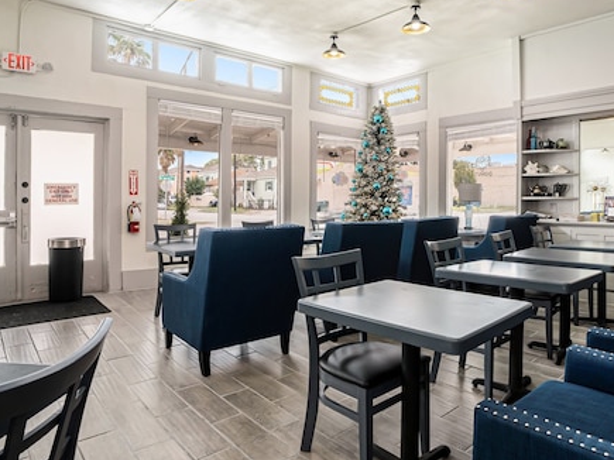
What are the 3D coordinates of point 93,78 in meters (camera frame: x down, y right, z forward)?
(-1.99, -2.76, 5.92)

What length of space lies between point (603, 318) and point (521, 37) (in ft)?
13.6

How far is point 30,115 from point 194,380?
14.0 feet

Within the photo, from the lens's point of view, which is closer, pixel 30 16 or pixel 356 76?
pixel 30 16

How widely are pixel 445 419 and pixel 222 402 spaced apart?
139 cm

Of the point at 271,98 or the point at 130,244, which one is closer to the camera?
the point at 130,244

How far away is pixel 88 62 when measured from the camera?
5.86m

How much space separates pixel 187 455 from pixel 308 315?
39.6 inches

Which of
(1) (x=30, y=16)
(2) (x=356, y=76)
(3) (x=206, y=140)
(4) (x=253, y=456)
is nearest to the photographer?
(4) (x=253, y=456)

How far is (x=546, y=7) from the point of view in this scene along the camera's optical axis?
5.12 metres

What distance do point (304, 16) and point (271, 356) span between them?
429cm

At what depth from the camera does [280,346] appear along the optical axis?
13.1ft

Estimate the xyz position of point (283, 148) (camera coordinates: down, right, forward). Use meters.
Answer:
(-1.42, -0.39, 7.67)

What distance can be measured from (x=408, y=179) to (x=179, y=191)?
166 inches

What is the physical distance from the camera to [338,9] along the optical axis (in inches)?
213

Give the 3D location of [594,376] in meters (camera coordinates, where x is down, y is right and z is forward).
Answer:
(0.60, 1.18, 1.76)

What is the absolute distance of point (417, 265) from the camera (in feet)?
15.6

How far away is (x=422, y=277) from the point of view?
487cm

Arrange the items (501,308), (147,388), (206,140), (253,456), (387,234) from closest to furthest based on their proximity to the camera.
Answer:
(501,308) < (253,456) < (147,388) < (387,234) < (206,140)

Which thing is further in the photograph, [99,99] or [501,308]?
[99,99]

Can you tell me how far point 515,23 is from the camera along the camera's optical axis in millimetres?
5625

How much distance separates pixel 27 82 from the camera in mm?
5513

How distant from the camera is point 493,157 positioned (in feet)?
23.4
